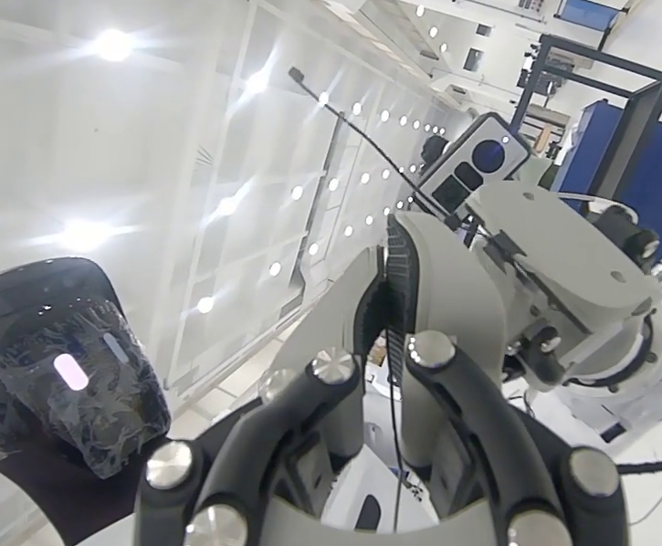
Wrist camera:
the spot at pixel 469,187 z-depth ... 0.24 metres.
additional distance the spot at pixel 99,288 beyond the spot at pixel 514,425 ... 0.42 metres.
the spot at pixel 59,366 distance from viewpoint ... 0.42 metres.
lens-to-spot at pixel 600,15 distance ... 5.01 metres.
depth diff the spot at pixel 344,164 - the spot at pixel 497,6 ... 2.31 metres.
